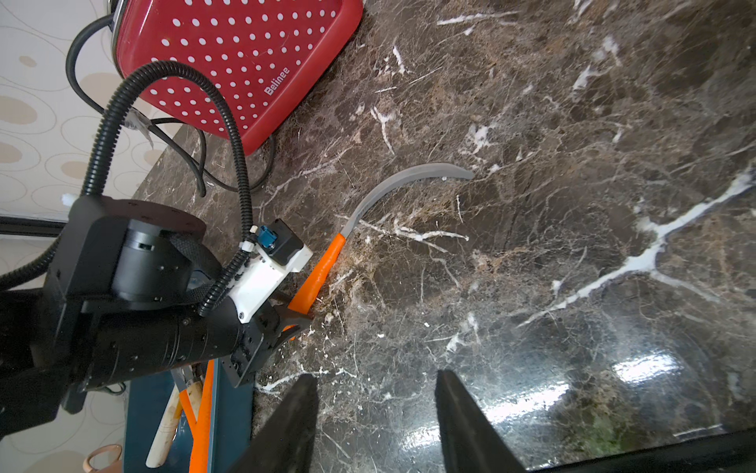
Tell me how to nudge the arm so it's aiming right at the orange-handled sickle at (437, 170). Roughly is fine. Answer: right 6 cm, then up 2 cm
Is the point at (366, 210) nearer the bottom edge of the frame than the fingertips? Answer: nope
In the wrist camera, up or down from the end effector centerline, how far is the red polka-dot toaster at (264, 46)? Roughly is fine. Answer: up 13 cm
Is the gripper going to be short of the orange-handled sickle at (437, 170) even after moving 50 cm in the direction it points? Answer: nope
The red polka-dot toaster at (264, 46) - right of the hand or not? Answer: nope
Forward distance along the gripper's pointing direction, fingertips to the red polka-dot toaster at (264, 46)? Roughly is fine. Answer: around 31 cm
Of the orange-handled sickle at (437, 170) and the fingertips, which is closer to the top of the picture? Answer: the orange-handled sickle at (437, 170)
